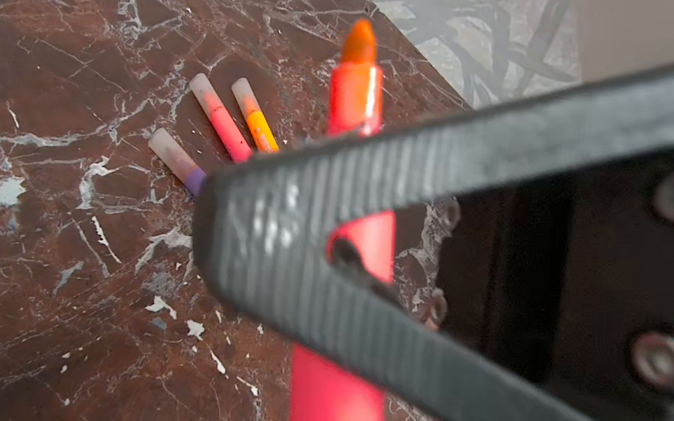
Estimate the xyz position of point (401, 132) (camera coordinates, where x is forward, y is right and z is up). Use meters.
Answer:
(0.058, 0.008, 0.009)

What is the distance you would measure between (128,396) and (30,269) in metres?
0.079

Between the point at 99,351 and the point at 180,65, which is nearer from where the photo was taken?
the point at 99,351

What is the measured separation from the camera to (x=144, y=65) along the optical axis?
33.7 centimetres

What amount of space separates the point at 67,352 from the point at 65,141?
12.8cm

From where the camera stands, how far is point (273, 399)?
24.5 cm

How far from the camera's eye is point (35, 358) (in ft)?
0.631

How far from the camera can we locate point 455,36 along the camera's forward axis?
69.8 cm

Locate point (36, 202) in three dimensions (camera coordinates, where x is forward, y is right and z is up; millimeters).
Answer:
(232, -168, 4)

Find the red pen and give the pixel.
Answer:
(353, 101)

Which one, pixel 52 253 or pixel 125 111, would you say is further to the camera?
pixel 125 111

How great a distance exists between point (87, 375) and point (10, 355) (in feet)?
0.113

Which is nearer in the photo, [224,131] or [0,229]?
[0,229]

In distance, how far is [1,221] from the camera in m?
0.217

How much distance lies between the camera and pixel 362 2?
0.649 m

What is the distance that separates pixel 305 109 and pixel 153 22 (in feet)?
0.495

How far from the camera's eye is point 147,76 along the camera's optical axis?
1.090 ft

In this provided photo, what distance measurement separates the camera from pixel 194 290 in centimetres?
25.5
